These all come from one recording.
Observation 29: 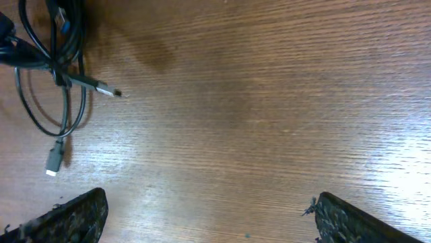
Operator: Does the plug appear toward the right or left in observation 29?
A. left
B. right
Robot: A
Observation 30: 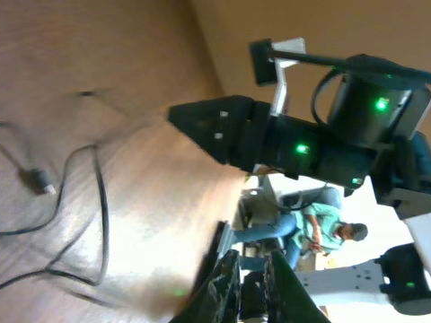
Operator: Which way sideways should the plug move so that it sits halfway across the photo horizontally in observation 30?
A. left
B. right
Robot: B
